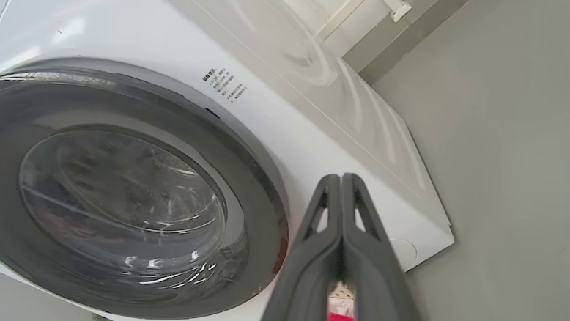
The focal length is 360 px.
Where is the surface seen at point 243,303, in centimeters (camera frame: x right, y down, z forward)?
(-7.3, 25.0, 64.7)

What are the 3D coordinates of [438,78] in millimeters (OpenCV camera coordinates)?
(437, -235, 988)

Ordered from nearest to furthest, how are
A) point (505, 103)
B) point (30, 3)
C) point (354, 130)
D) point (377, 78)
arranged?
point (30, 3) → point (354, 130) → point (505, 103) → point (377, 78)

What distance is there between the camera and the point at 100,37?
425 mm

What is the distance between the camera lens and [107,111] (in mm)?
447

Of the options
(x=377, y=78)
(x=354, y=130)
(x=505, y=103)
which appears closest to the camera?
(x=354, y=130)

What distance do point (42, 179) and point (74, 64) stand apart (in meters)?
0.223

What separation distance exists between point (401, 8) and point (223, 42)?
1.008 metres

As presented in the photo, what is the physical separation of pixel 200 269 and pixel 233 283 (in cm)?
6.9

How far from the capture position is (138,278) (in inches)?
26.37

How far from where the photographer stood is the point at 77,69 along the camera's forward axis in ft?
1.368

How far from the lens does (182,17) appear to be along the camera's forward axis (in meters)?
0.407

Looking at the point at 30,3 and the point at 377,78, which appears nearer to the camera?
the point at 30,3

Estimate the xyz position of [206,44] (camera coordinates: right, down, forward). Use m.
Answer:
(-0.090, -0.132, 0.422)

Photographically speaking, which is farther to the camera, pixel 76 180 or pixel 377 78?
pixel 377 78

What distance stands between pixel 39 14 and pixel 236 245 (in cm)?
39.7

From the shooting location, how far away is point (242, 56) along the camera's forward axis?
17.68 inches

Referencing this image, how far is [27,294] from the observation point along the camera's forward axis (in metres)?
1.870

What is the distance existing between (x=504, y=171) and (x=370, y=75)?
29.00 inches

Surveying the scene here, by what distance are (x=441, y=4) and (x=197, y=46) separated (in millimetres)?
996

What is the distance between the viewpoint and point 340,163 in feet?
1.650

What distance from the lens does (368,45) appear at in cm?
132.6

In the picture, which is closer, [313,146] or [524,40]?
[313,146]
